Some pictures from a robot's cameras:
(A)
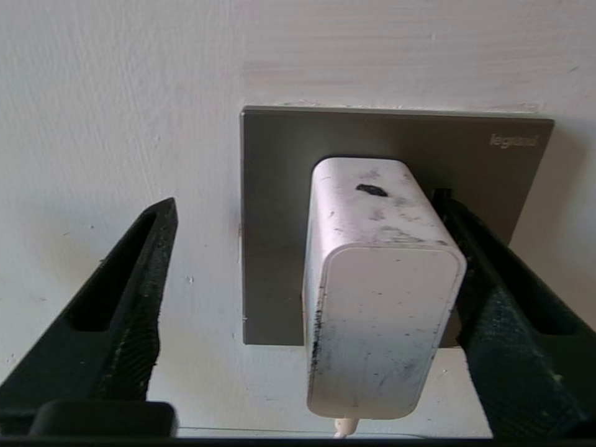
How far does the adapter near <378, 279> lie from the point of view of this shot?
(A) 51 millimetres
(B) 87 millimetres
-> B
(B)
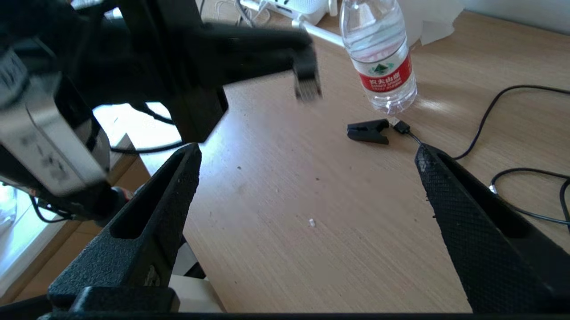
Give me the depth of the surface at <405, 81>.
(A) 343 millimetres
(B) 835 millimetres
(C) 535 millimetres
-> A
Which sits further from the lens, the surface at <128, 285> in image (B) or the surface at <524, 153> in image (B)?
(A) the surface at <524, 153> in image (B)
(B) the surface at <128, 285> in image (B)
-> A
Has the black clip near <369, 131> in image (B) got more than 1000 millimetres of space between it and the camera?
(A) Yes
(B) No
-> B
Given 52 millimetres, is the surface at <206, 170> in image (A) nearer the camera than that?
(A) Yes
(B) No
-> B
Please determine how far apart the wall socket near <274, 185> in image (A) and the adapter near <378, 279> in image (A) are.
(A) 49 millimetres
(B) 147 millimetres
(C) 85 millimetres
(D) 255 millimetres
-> A
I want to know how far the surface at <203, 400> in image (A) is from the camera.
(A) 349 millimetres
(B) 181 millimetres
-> B
